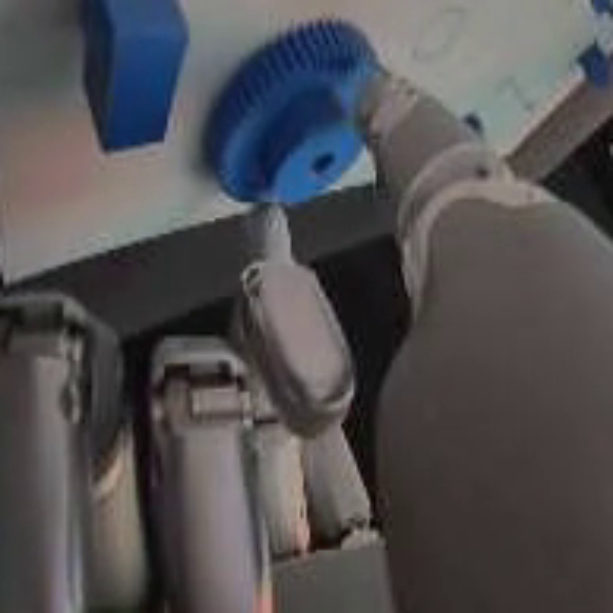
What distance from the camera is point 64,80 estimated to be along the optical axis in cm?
8.5

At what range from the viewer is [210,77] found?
11.0cm

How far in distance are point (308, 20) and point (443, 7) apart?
59 mm

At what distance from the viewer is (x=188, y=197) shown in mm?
152

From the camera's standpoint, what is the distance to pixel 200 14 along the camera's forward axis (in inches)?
3.60

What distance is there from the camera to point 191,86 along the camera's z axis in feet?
0.36

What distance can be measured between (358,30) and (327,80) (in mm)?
20

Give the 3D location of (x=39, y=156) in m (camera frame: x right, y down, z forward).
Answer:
(-0.070, -0.030, 0.098)

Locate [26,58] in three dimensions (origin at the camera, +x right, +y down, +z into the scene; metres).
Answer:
(-0.060, -0.040, 0.075)

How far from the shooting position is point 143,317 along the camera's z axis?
239 millimetres

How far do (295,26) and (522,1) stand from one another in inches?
4.55

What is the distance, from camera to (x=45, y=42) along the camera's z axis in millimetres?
75

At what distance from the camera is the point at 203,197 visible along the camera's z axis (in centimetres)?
15.7

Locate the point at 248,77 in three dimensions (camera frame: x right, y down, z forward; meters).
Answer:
(-0.017, -0.050, 0.112)

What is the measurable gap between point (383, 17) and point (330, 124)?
3.8 cm

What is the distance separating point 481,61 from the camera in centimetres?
18.4

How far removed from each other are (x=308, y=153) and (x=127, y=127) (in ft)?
0.21

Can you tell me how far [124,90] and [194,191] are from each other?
0.09 meters
